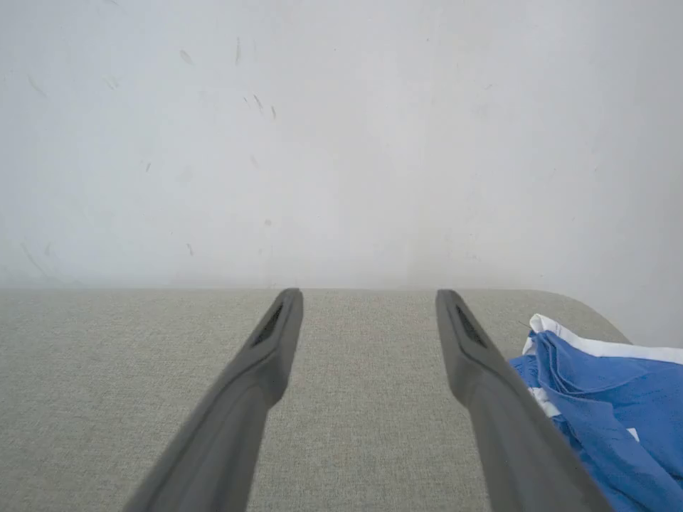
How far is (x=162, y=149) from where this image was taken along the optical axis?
1.564ft

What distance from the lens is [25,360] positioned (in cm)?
33.5

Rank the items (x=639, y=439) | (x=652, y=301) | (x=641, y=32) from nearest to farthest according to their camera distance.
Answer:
(x=639, y=439) → (x=641, y=32) → (x=652, y=301)

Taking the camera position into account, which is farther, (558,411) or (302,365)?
(302,365)

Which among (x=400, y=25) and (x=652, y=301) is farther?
(x=652, y=301)

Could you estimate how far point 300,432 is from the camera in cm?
25.5

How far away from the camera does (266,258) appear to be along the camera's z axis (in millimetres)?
547

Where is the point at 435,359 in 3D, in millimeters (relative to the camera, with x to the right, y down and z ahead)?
(87, 96, 320)

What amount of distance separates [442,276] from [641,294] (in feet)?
1.12

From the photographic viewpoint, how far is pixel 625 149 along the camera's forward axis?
43.0 cm

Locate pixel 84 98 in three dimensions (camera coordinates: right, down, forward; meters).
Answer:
(-0.321, -0.197, 0.452)

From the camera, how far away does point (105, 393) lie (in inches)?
11.49

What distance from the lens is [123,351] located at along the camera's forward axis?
338 millimetres

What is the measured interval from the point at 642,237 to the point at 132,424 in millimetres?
667

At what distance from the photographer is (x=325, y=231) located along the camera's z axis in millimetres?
521

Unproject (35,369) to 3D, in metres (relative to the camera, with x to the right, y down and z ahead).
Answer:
(-0.272, 0.101, 0.324)

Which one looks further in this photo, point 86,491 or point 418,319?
point 418,319

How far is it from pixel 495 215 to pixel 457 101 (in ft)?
0.56

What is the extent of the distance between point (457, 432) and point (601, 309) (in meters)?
0.47

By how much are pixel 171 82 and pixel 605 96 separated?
0.54 metres

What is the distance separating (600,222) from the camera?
1.588 ft

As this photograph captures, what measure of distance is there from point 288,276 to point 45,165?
362 mm

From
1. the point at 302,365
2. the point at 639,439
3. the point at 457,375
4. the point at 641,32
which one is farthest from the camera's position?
the point at 641,32
